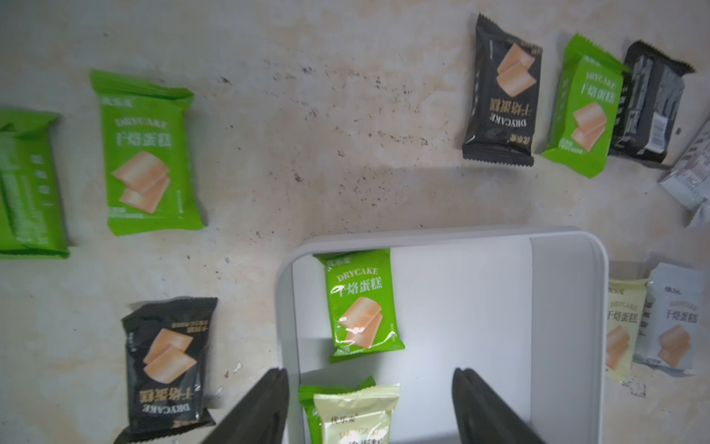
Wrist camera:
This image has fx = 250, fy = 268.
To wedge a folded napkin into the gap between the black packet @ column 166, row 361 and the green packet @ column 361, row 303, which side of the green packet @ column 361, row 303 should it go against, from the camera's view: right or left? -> left
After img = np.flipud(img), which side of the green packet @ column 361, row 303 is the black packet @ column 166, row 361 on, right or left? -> left
